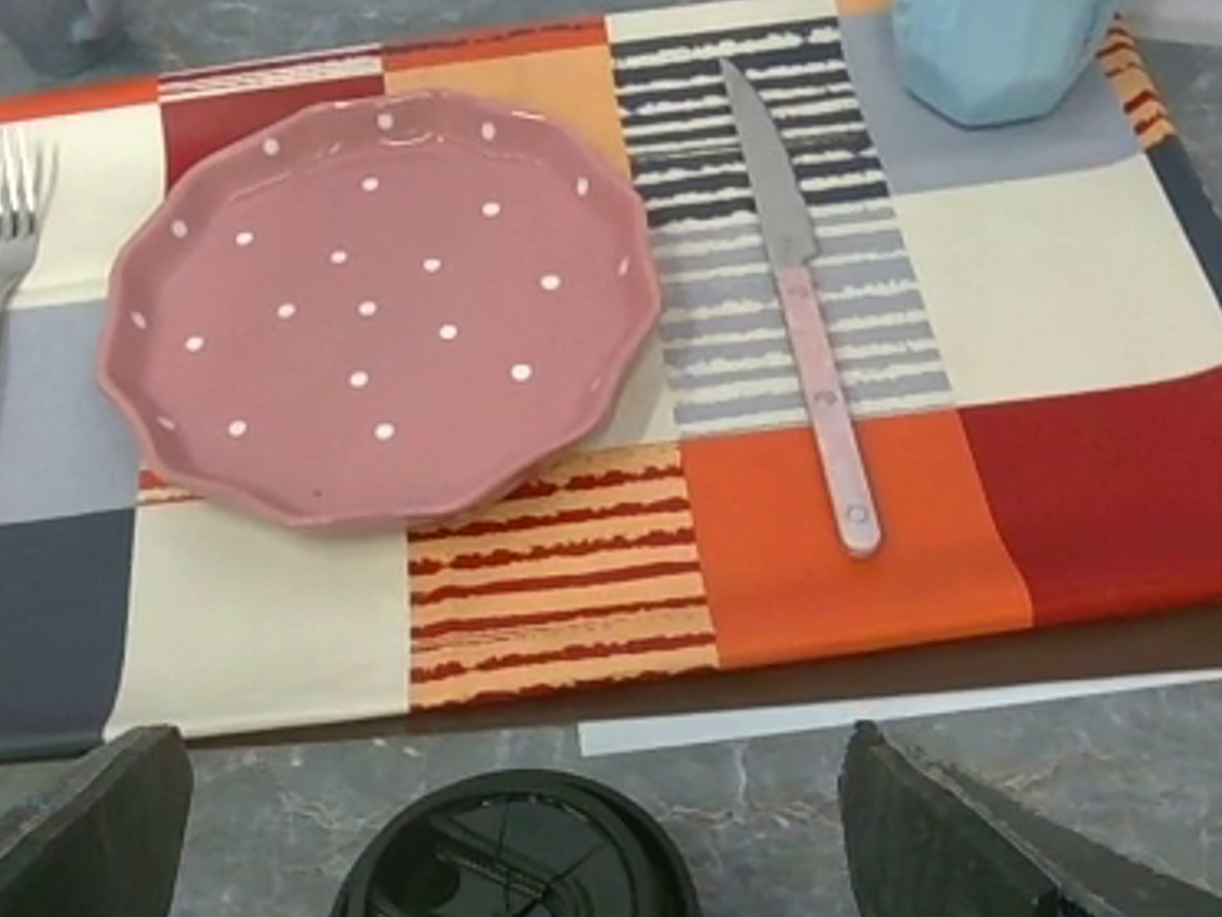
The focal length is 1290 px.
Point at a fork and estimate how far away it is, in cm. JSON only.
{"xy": [4, 172], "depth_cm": 52.0}
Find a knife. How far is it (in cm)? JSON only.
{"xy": [786, 221], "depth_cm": 46.6}
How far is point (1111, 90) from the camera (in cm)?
47.8
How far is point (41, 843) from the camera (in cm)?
10.7
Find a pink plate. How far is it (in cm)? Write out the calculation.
Location: (379, 310)
Edge pixels: (102, 348), (656, 276)
Apparent size = sqrt((656 - 102)^2 + (348 - 276)^2) = 559 px
Real size ≈ 19.3 cm
Distance from the camera = focal length * real size / apparent size = 1290 * 19.3 / 559 = 44.5 cm
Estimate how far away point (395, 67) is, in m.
0.52
